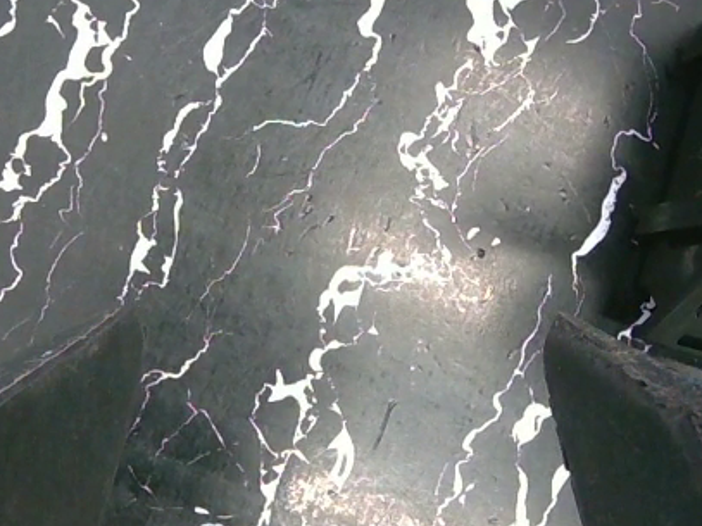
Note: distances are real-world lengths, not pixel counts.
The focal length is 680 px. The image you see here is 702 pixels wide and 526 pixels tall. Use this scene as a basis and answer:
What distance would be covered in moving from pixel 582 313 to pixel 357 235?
113mm

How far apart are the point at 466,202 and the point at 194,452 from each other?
0.548ft

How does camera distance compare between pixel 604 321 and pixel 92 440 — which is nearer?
pixel 92 440

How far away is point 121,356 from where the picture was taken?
0.135 m

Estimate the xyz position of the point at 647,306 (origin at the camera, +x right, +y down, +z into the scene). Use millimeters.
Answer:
(140, 20, 318)

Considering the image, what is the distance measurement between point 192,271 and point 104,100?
8.6cm

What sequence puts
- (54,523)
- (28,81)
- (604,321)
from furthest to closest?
(604,321) > (28,81) > (54,523)

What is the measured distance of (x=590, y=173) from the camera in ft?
1.061

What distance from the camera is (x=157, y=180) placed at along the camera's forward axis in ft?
0.990

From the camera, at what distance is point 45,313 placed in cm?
29.5

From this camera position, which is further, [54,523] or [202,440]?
[202,440]

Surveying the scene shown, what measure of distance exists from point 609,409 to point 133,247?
235mm

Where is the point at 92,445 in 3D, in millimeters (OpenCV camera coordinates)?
(-46, 33, 122)

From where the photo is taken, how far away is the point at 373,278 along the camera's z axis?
310mm

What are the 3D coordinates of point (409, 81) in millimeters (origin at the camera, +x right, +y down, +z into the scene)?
(28, -85, 316)

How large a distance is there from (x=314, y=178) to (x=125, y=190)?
8.5 centimetres

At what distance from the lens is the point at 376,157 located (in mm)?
313

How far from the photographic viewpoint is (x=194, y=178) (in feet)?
0.995

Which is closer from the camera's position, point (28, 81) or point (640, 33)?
point (28, 81)

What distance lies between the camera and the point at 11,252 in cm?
29.4

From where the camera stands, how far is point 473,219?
0.316 meters

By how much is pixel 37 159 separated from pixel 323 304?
14.2 centimetres

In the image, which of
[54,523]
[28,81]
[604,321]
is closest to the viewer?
[54,523]
